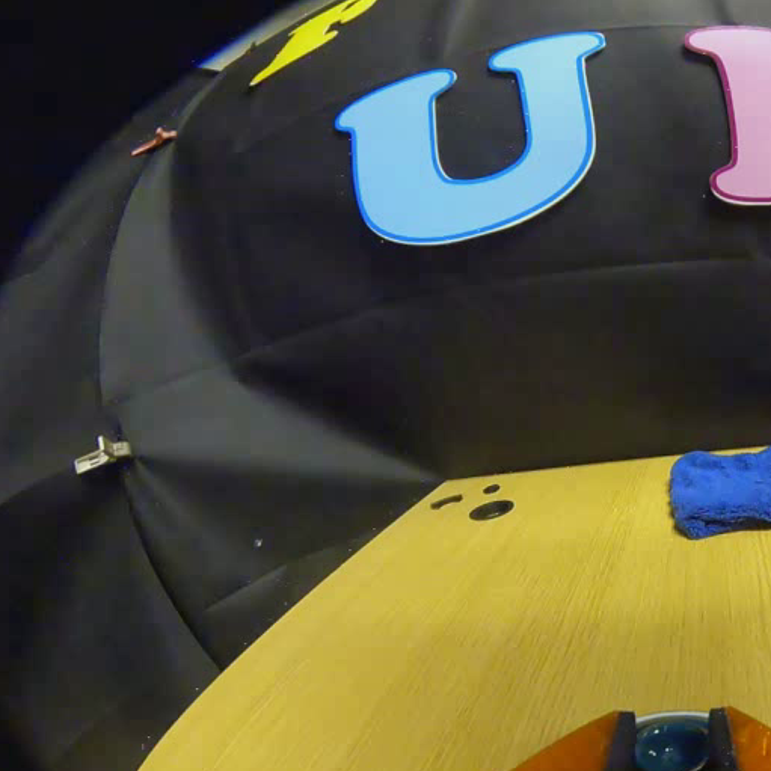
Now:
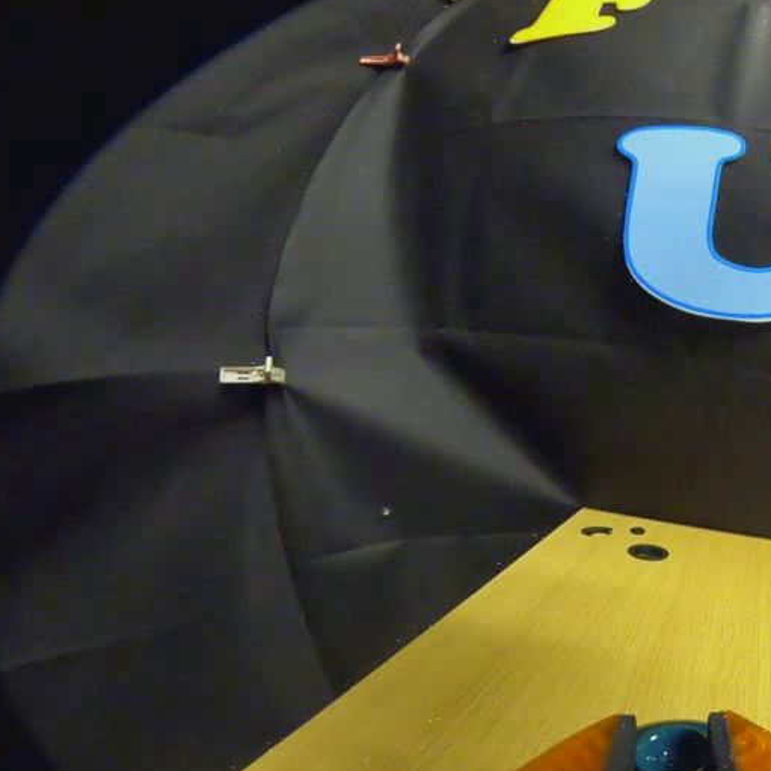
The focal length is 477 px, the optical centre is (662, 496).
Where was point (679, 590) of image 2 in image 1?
[510, 546]
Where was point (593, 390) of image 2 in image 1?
[388, 358]
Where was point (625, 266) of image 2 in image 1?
[366, 225]
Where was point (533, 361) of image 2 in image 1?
[328, 351]
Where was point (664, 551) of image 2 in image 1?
[510, 504]
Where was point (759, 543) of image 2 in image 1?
[627, 467]
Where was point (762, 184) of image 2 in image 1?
[481, 99]
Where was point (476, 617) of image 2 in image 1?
[296, 626]
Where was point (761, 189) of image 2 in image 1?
[480, 103]
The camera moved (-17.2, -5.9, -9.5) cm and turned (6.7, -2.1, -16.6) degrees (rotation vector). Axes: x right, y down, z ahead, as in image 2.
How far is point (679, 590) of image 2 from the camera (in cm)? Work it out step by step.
In image 1: (510, 546)
Lens distortion: too large to triangulate
Estimated depth ≈ 54.6 cm
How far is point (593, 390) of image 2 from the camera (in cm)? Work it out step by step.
In image 1: (388, 358)
Lens distortion: too large to triangulate
Estimated depth ≈ 64.7 cm
